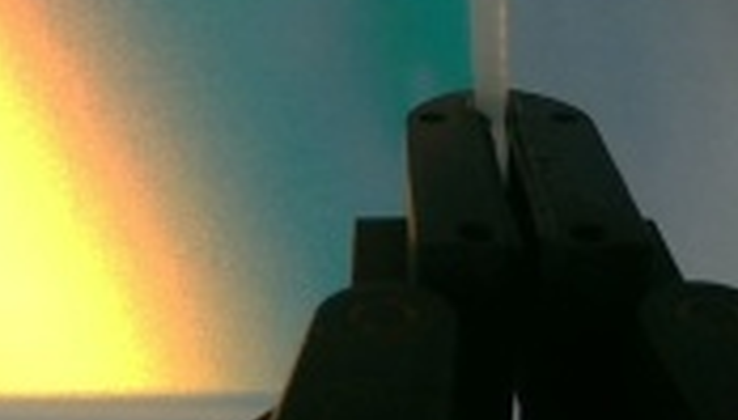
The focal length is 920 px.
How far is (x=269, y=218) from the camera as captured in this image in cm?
12.9

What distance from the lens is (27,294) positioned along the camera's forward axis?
13.7 cm

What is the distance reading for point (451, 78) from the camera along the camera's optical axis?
4.57 inches

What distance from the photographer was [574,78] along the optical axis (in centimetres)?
16.0

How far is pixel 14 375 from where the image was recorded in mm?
140

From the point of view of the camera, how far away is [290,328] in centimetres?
13.6

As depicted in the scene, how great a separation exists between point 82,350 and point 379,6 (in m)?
0.07

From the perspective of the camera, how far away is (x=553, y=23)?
0.522 ft

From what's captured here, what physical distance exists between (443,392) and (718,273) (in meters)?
0.11

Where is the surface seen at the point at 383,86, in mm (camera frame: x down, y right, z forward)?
(-16, 2, 117)

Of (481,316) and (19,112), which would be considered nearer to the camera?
(481,316)

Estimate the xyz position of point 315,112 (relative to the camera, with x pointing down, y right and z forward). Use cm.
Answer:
(-1.3, -0.7, 11.9)

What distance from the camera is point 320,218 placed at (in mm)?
127

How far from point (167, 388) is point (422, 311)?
79mm

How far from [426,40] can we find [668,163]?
0.210ft

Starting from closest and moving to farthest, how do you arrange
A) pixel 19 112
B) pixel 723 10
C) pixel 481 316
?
pixel 481 316
pixel 19 112
pixel 723 10

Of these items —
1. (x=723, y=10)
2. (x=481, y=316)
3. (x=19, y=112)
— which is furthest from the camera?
(x=723, y=10)

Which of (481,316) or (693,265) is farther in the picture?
(693,265)

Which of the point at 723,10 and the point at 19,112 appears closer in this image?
the point at 19,112

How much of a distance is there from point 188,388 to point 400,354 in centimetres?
8.0

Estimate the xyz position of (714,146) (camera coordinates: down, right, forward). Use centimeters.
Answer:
(-1.1, 5.9, 15.3)

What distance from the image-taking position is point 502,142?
9.8 cm

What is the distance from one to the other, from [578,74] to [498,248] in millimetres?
93
